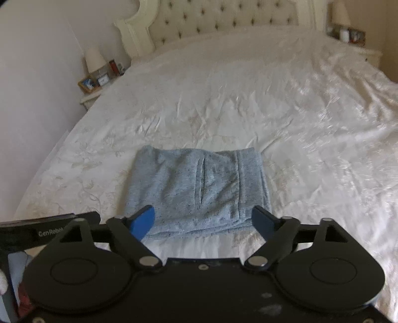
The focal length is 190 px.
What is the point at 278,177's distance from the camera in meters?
0.337

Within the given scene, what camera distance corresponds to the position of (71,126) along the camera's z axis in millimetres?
1422

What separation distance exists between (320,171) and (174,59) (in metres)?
1.113

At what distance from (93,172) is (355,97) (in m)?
0.886

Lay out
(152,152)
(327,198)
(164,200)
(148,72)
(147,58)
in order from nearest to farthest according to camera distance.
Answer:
(327,198) → (164,200) → (152,152) → (148,72) → (147,58)

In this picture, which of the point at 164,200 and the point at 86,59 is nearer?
the point at 164,200

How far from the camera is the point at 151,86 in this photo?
2.729 feet

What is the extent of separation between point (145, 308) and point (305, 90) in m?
0.673

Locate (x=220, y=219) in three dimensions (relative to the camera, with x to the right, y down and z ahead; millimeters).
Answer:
(31, 87, 315)

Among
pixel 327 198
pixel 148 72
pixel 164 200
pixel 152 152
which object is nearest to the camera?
pixel 327 198

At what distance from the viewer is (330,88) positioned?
491 mm

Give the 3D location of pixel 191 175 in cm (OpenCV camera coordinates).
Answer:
(-2.4, 1.1, 39.6)

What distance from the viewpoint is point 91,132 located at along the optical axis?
0.683m

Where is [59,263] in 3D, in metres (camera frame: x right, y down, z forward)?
(-0.052, 0.034, 0.046)

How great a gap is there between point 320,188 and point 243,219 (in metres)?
0.160

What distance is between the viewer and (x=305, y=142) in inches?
14.74

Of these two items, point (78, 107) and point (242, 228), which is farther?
point (78, 107)

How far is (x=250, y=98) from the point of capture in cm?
54.7

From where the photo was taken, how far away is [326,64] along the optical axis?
624mm

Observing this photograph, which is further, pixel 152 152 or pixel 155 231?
pixel 152 152

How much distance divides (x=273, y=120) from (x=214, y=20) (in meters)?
1.299

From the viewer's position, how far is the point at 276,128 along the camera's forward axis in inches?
16.75

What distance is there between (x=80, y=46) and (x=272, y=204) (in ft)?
7.568
